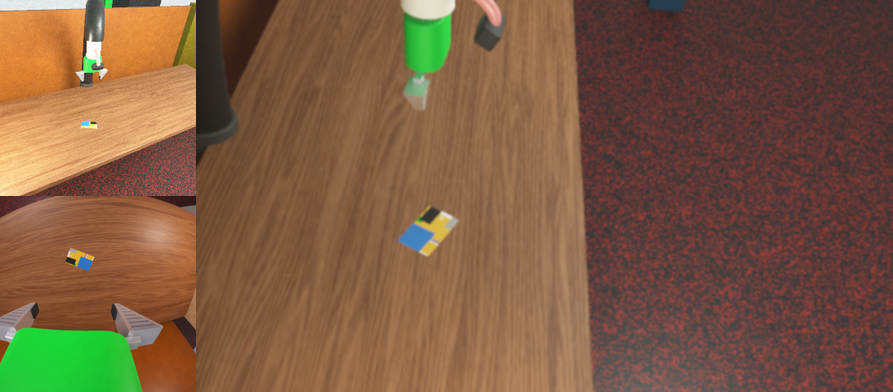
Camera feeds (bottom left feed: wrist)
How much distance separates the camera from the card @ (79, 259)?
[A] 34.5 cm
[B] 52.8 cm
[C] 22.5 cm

[A] 34.5 cm

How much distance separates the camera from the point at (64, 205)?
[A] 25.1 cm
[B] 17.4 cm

[A] 25.1 cm

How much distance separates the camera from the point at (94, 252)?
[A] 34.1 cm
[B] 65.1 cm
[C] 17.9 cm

[A] 34.1 cm

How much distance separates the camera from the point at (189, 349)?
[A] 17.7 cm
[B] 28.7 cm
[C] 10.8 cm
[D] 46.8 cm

[D] 46.8 cm

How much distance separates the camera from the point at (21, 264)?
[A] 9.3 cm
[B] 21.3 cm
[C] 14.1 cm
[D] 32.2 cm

[D] 32.2 cm

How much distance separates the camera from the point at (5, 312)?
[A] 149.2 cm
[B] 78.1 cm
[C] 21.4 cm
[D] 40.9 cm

[D] 40.9 cm

